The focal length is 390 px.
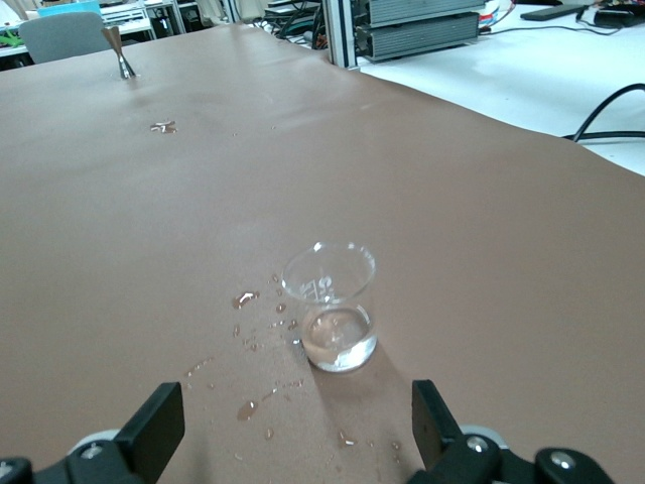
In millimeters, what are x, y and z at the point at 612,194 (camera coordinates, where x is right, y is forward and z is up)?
(243, 327, 42)

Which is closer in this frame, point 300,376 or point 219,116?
point 300,376

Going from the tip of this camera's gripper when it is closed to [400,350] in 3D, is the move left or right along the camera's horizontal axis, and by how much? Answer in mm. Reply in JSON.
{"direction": "right", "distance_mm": 56}

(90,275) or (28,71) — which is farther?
(28,71)

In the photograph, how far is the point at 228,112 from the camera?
0.66 metres

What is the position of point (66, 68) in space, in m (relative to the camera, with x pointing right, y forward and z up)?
(-0.893, 1.333, 0.606)

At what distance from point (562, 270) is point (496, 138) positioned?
223 mm

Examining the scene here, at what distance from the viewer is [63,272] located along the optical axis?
34.7 cm

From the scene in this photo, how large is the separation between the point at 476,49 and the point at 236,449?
87.3cm

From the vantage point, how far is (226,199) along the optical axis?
1.363 ft

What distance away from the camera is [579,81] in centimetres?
58.2

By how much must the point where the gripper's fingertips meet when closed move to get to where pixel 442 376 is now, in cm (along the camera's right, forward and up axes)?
(7.7, 5.3, -1.4)

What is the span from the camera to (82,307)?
12.07 inches

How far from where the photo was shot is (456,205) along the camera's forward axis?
0.35 m

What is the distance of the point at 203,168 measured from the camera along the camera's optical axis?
48.7 cm

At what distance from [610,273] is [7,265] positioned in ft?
1.67

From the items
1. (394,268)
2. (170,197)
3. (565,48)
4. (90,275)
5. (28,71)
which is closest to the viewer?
(394,268)

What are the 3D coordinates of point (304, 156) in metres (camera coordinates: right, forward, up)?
(-0.024, 0.473, 0.105)

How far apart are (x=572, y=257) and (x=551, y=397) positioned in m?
0.12

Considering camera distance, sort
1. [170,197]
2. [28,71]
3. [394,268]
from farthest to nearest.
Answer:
[28,71], [170,197], [394,268]

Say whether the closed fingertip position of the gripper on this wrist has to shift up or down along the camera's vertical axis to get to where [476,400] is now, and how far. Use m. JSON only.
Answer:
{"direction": "down", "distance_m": 0.022}

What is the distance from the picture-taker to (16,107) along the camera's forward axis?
92.9cm

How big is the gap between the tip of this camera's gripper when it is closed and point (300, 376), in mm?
69

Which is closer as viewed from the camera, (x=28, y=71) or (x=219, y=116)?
(x=219, y=116)

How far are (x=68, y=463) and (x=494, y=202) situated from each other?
0.34m

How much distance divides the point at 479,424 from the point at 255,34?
142.1cm

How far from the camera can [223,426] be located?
8.32 inches
